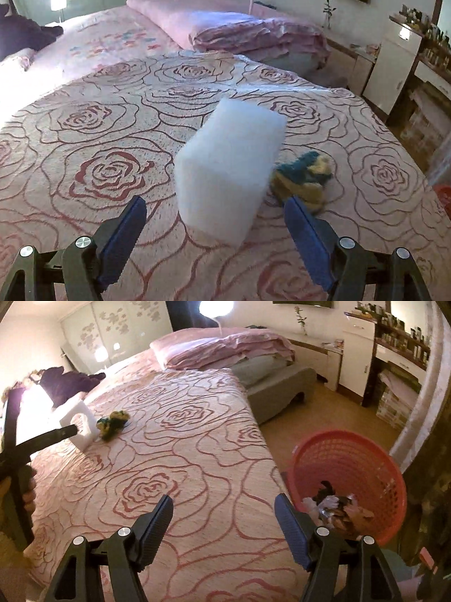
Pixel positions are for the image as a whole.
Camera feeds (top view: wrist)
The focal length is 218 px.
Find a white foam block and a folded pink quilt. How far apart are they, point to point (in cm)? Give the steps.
White foam block: at (231, 167), depth ≈ 9.5 cm
Folded pink quilt: at (248, 29), depth ≈ 75.6 cm
Offset in the image plane ≈ 47.2 cm
Depth offset = 75.6 − 9.5 = 66.1 cm
Total distance = √(offset in the image plane² + depth offset²) = √(47.2² + 66.1²) = 81.2 cm
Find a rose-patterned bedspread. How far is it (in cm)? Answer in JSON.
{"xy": [102, 177], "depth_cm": 17.3}
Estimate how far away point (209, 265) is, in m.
0.131
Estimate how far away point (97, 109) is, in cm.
24.1
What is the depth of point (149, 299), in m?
0.108
